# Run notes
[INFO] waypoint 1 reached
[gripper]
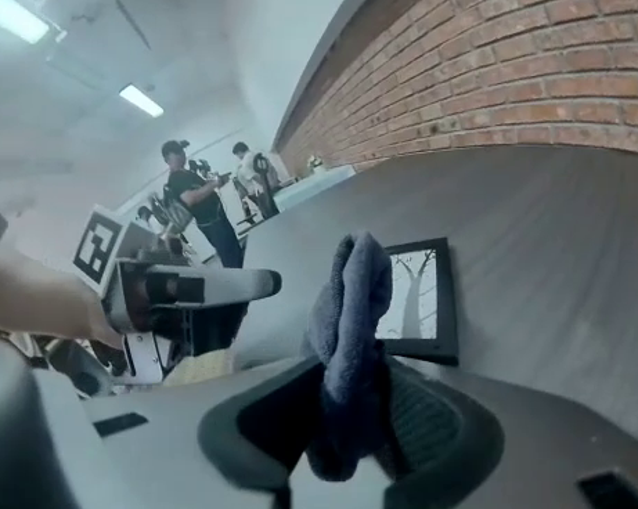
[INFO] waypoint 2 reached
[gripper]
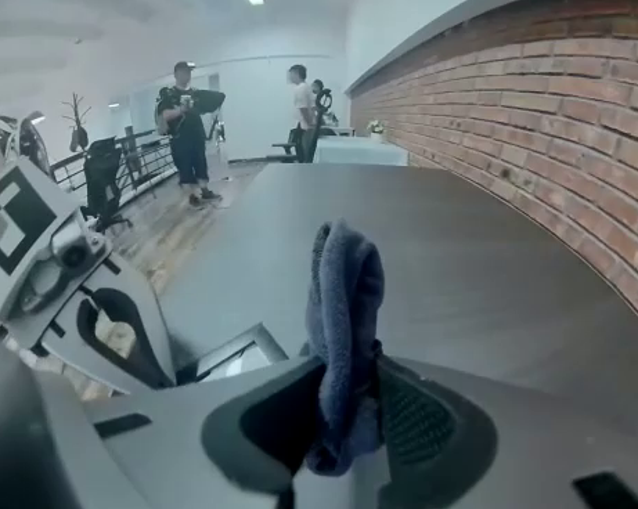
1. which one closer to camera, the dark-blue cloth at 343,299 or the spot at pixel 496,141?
the dark-blue cloth at 343,299
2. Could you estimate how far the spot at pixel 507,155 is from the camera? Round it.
~47 centimetres
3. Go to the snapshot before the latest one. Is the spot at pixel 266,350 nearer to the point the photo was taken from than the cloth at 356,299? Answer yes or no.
no
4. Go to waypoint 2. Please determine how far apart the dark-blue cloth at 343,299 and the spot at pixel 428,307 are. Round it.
~18 centimetres
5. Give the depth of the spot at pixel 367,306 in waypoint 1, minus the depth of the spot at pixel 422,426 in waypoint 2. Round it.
4 centimetres
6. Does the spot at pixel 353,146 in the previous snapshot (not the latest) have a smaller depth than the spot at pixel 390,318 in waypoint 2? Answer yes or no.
no
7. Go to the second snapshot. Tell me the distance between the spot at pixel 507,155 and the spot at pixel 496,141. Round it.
~8 centimetres
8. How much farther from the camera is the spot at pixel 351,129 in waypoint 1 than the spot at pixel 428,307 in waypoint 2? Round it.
100 centimetres
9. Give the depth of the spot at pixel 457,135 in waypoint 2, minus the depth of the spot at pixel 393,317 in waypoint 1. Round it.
55 centimetres
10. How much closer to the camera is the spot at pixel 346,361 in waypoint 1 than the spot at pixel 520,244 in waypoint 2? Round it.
23 centimetres
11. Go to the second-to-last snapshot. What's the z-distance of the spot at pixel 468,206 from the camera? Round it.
~28 centimetres
